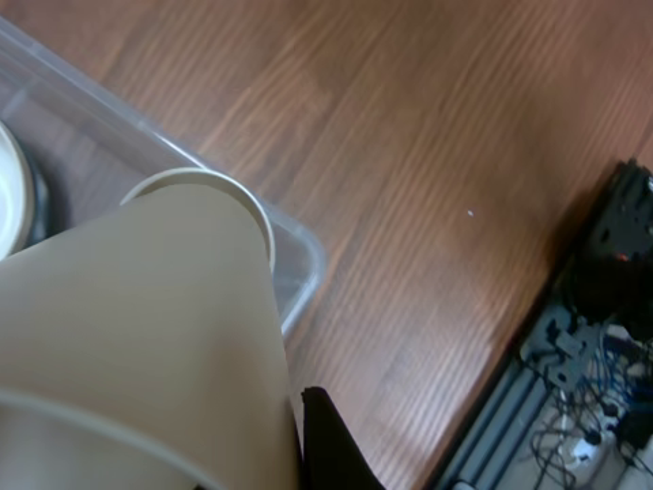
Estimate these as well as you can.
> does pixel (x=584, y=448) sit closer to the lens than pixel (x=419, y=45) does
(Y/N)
N
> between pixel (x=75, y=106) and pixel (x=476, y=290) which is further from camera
My answer is pixel (x=476, y=290).
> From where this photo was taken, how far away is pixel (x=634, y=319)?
36.1 cm, roughly.
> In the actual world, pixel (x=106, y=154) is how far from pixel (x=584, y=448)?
Somewhere around 148.9 cm.
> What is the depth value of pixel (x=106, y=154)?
39.3 cm or so.
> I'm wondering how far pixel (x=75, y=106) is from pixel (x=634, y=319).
They're about 50.8 cm apart.
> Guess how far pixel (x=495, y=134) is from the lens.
47.8 cm, roughly.
